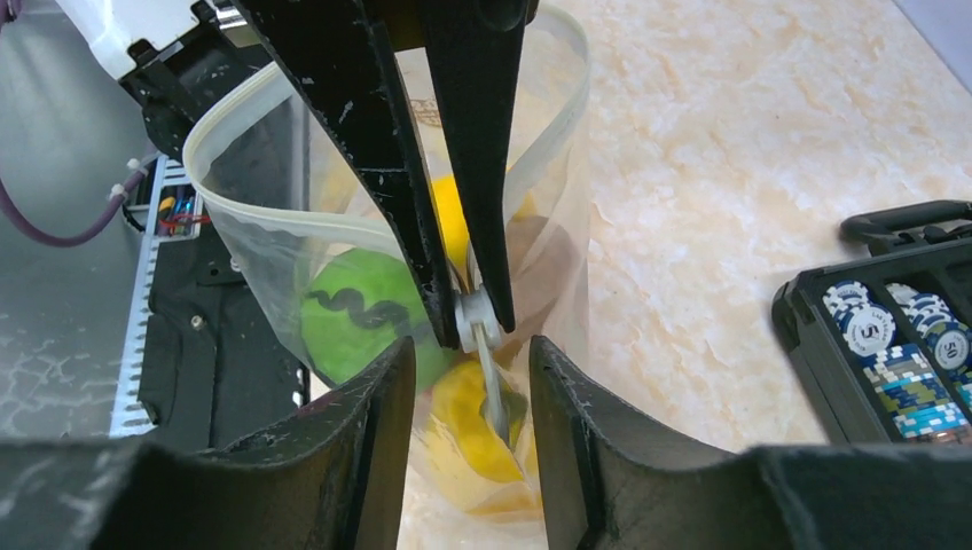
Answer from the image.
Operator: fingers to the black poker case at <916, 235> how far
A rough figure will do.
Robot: 0.42 meters
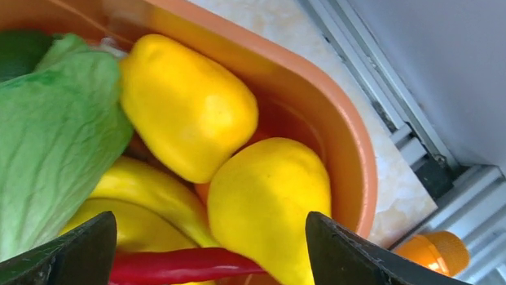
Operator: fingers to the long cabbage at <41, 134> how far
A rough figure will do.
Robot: 0.10 meters
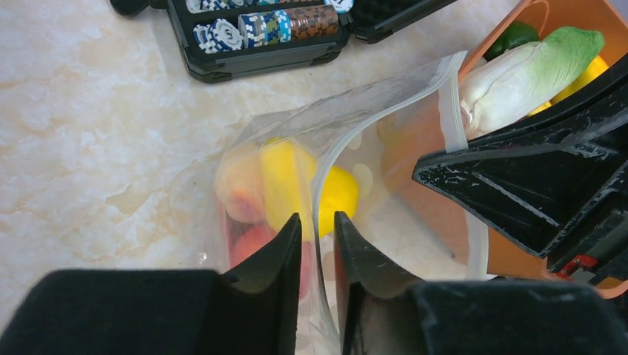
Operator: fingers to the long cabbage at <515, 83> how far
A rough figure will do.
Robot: 0.29 meters
